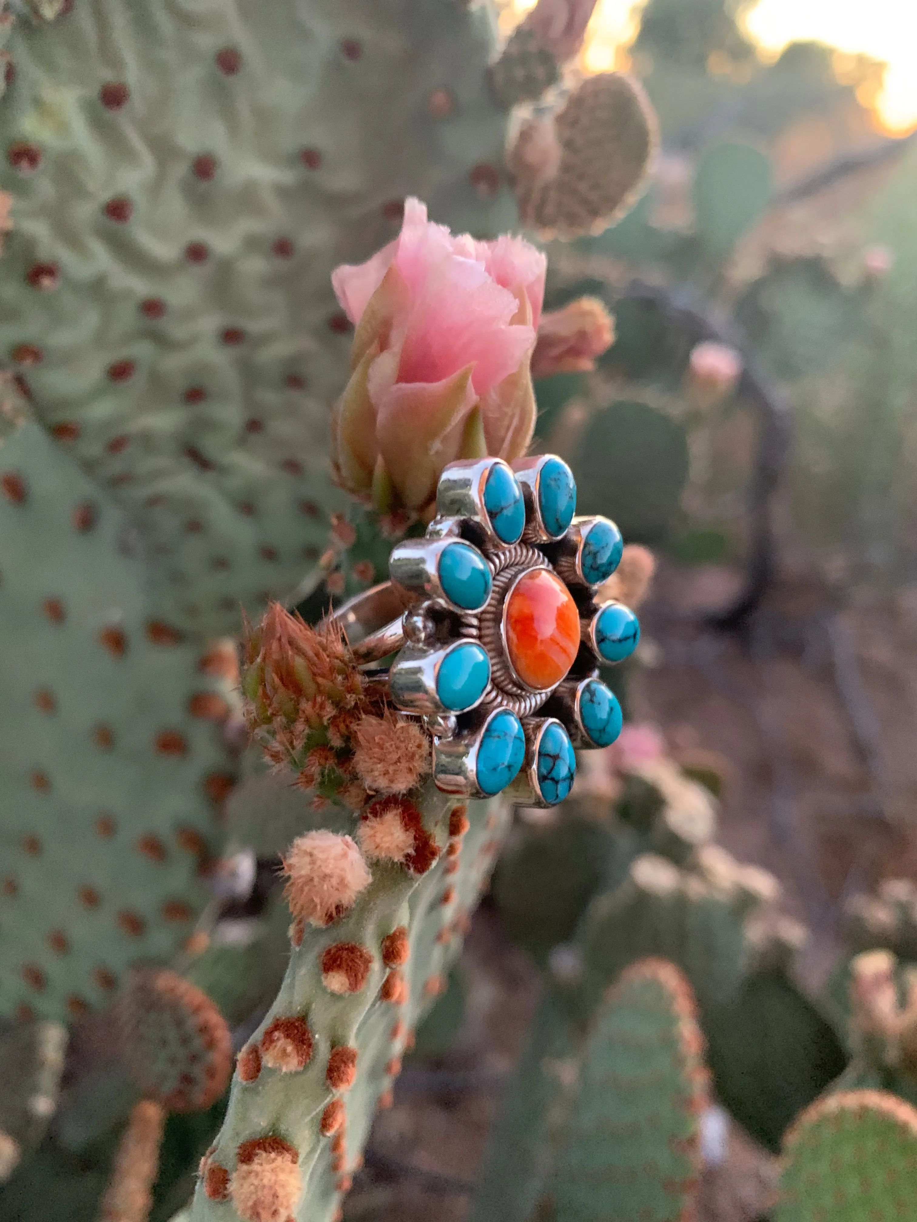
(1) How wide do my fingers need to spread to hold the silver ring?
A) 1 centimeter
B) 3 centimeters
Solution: B)
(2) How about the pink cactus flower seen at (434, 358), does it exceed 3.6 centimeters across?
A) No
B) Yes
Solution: A)
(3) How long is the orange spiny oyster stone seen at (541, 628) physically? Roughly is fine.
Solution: 1 centimeter
